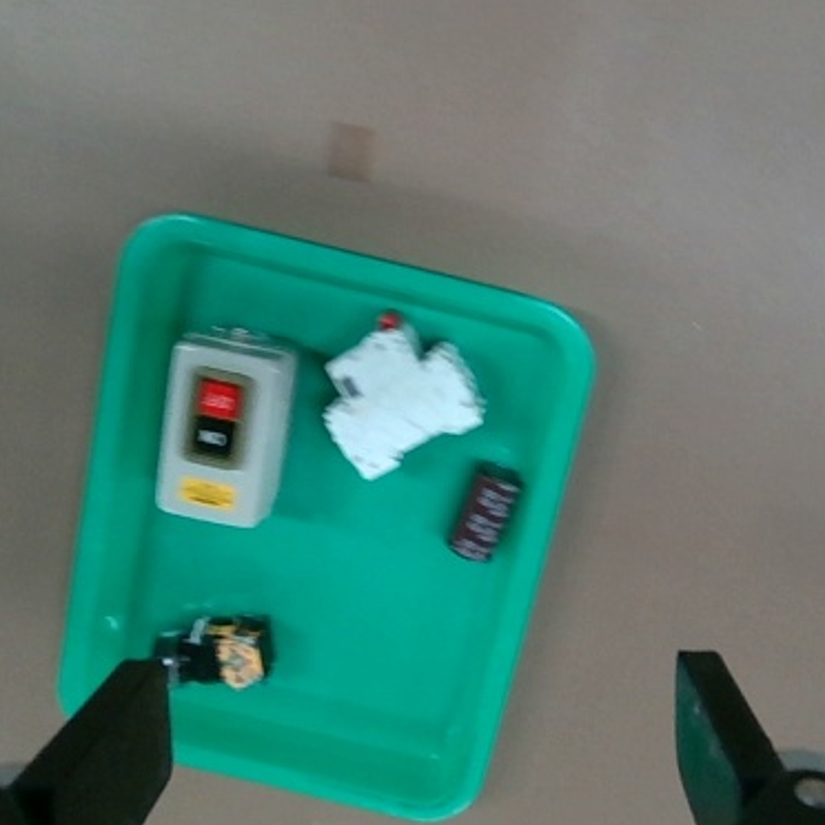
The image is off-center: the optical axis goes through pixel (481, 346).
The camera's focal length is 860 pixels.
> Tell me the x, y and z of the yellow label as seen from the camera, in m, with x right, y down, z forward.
(-0.154, 0.078, 0.464)
